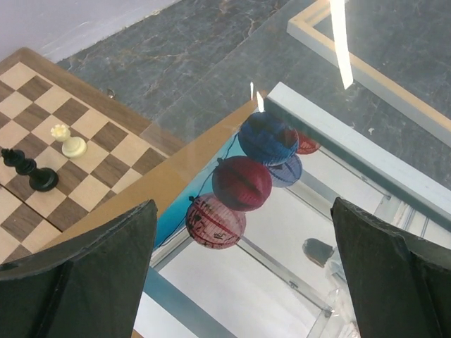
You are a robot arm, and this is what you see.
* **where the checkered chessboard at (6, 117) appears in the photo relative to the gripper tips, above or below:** above
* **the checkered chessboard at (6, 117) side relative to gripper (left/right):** left
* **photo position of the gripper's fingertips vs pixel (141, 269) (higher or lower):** higher
